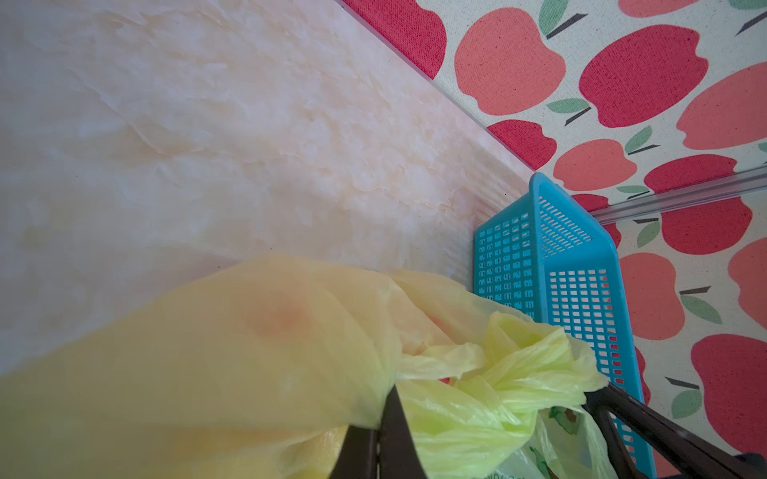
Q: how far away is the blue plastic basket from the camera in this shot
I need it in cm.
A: Roughly 43.1 cm.
